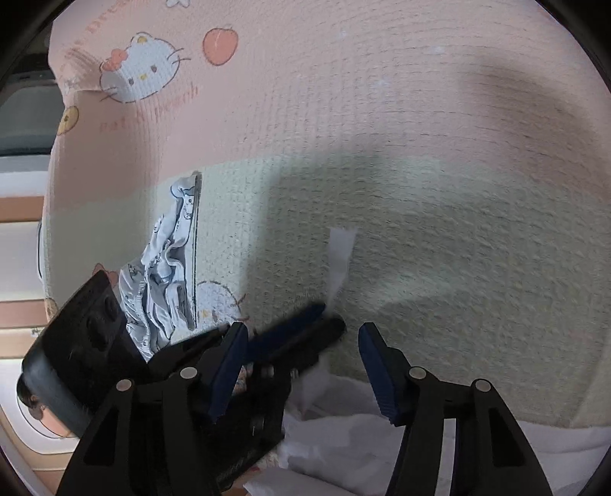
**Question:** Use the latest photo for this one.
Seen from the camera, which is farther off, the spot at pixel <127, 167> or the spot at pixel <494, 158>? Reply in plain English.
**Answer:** Of the spot at pixel <127, 167> and the spot at pixel <494, 158>, the more distant from the viewpoint is the spot at pixel <127, 167>.

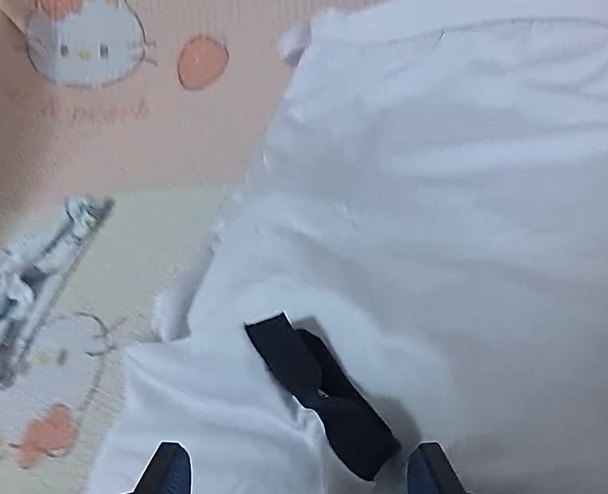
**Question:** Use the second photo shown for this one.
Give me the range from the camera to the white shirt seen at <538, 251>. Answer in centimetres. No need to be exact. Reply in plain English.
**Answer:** The distance between the lens and the white shirt seen at <538, 251> is 19 cm.

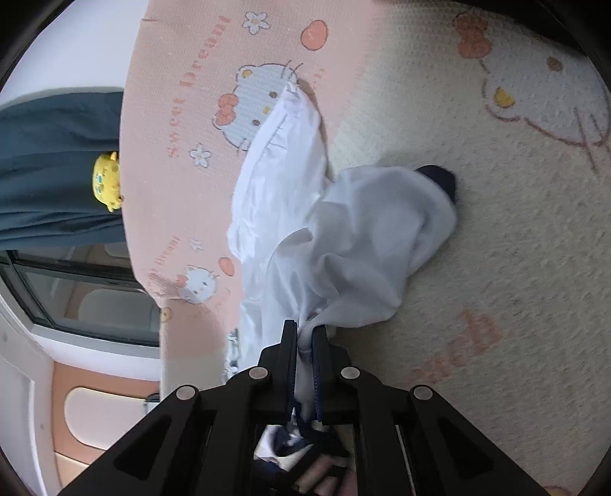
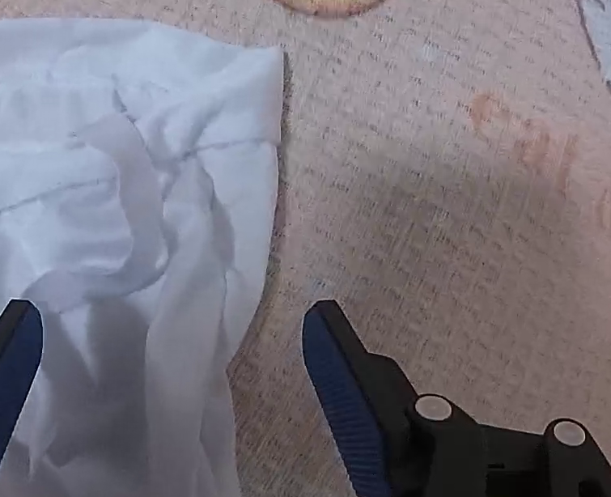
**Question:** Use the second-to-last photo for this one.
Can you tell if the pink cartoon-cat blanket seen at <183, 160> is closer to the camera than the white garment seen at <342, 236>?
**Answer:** No

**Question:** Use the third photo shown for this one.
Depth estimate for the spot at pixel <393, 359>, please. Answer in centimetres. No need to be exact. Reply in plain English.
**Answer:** From where the picture was taken, the spot at pixel <393, 359> is about 13 cm away.

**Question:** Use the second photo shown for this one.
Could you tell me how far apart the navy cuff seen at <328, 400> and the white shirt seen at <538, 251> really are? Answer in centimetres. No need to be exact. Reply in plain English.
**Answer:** As the crow flies, the navy cuff seen at <328, 400> to the white shirt seen at <538, 251> is 11 cm.

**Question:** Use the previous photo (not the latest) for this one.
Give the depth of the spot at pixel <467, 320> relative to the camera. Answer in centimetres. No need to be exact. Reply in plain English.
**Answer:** The spot at pixel <467, 320> has a depth from the camera of 9 cm.

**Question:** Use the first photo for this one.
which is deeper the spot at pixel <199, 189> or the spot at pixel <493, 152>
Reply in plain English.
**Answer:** Checking the spot at pixel <199, 189> against the spot at pixel <493, 152>, the farther from the camera turns out to be the spot at pixel <199, 189>.

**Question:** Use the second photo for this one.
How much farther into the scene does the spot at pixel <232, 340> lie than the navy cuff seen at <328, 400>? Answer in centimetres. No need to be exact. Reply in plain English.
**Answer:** The additional distance from the camera to the spot at pixel <232, 340>, beyond the navy cuff seen at <328, 400>, is 4 cm.

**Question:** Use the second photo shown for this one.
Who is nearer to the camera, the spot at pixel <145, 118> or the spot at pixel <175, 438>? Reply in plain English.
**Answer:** Of the two, the spot at pixel <145, 118> and the spot at pixel <175, 438>, the one nearest the camera is the spot at pixel <175, 438>.

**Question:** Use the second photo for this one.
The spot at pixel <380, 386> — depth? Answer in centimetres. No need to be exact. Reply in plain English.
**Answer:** The spot at pixel <380, 386> is at a depth of 17 cm.

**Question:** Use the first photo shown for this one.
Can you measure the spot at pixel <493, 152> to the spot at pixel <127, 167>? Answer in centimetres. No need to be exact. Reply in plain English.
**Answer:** From the spot at pixel <493, 152> to the spot at pixel <127, 167> it is 42 cm.

